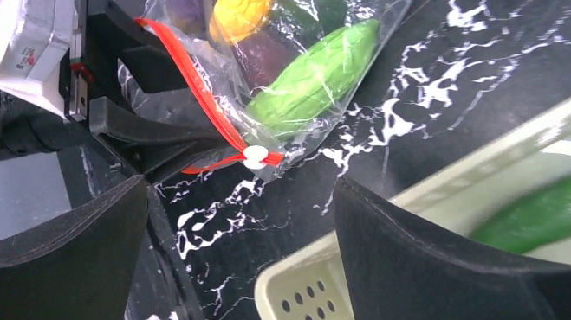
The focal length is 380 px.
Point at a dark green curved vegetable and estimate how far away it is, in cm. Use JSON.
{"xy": [566, 209], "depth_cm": 18.8}
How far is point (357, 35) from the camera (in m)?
0.256
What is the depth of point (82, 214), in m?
0.101
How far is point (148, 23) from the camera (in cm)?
28.3
